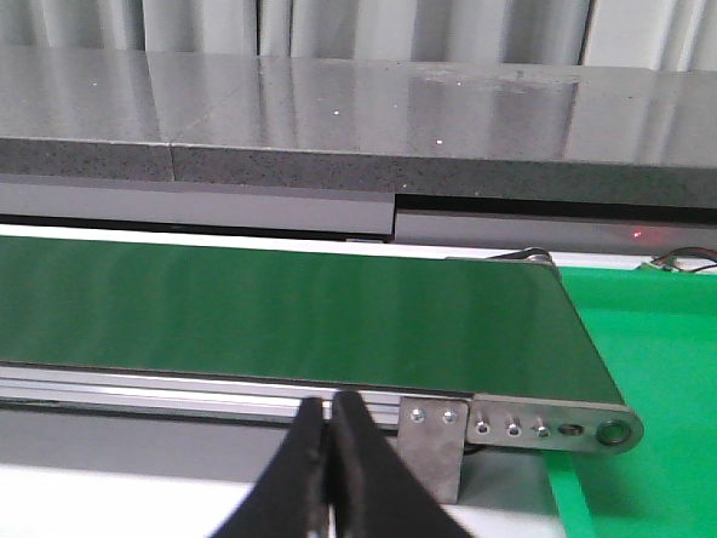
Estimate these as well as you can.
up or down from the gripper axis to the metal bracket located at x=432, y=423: down
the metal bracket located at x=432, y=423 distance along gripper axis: 0.16 metres
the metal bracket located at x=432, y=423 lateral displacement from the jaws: right by 0.05 metres
